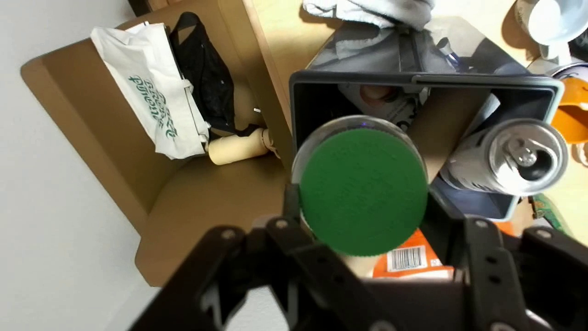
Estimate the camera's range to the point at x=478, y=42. 38.4 cm
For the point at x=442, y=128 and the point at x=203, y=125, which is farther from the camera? The point at x=203, y=125
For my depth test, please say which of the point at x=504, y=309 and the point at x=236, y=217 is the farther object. The point at x=236, y=217
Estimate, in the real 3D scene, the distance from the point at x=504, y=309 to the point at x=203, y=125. 108.2 cm
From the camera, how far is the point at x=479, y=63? 31.2 cm
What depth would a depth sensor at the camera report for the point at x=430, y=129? 29.9 cm
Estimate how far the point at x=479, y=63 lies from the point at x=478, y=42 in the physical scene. 9.3 cm
